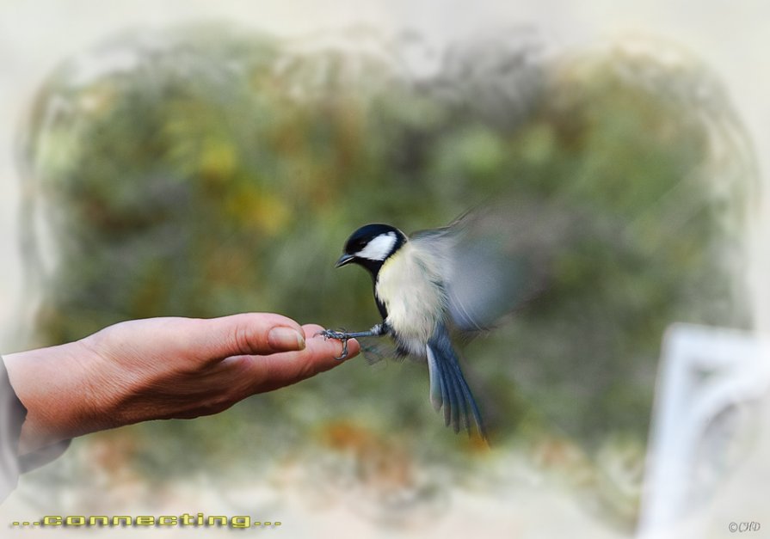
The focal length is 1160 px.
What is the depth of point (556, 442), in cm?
81.9
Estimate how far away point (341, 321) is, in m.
0.768
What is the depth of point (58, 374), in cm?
68.8
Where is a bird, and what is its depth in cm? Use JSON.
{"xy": [458, 284], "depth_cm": 65.9}
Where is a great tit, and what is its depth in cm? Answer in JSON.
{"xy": [424, 304], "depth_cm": 65.7}
